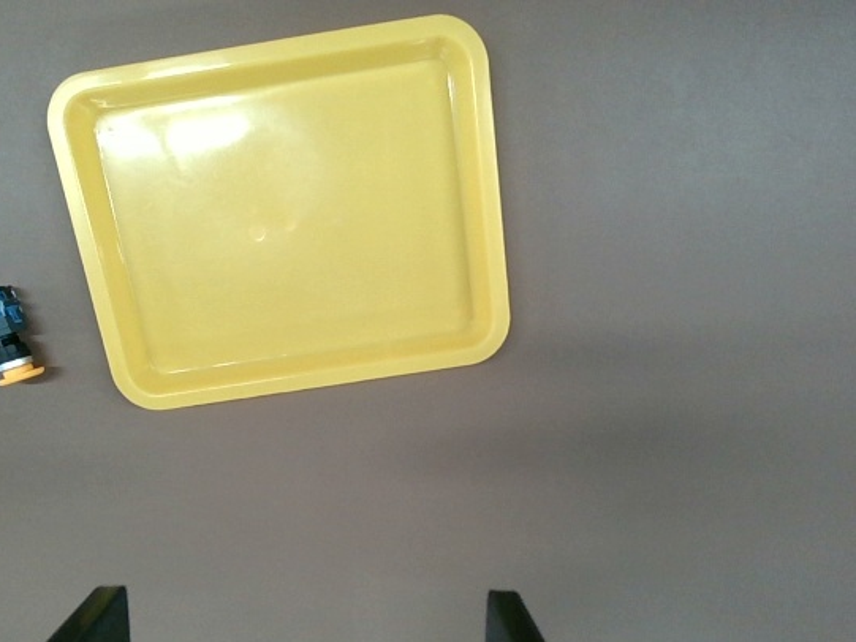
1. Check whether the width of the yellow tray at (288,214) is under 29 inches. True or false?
True.
